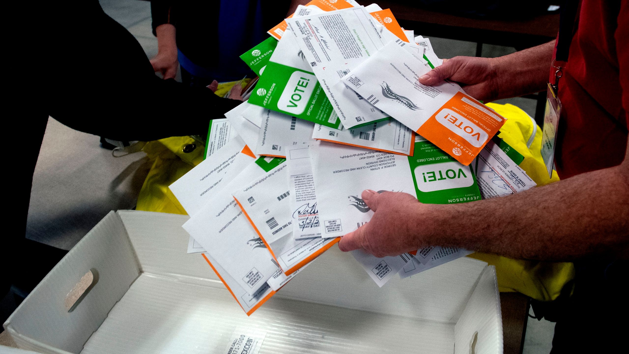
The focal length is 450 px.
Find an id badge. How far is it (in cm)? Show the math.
Location: (550, 128)
Endpoints: (548, 176), (551, 85)
Size in the image = sqrt((551 - 548)**2 + (176 - 85)**2) = 91 px
Physical size ~ 13.5 cm
Depth = focal length * physical size / size in the image = 450 * 13.5 / 91 = 66.8 cm
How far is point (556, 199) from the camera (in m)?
0.502
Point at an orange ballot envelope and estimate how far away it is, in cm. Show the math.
Location: (424, 101)
Endpoints: (363, 62), (489, 140)
Size in the image = sqrt((489 - 363)**2 + (140 - 62)**2) = 148 px
Physical size ~ 22.2 cm
Depth = focal length * physical size / size in the image = 450 * 22.2 / 148 = 67.5 cm
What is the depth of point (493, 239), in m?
0.534
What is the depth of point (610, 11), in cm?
51.4
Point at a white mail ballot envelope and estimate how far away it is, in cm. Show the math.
Location: (380, 178)
Endpoints: (315, 187), (471, 173)
Size in the image = sqrt((471 - 315)**2 + (187 - 173)**2) = 157 px
Physical size ~ 22.4 cm
Depth = focal length * physical size / size in the image = 450 * 22.4 / 157 = 64.2 cm
